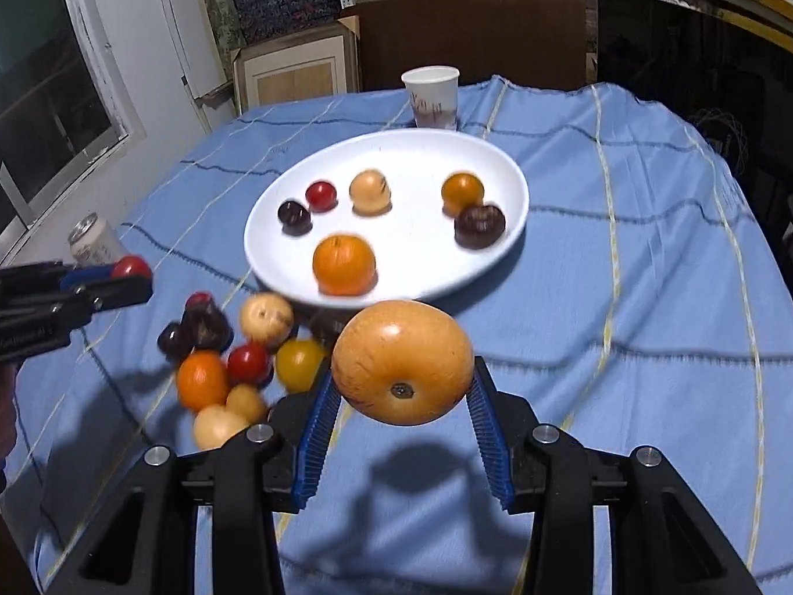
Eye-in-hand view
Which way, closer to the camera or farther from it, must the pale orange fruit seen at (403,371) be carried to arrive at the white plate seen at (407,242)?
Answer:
farther
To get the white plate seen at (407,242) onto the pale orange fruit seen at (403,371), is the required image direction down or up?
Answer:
down
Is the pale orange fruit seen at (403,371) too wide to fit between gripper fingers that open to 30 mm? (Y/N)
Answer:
Y
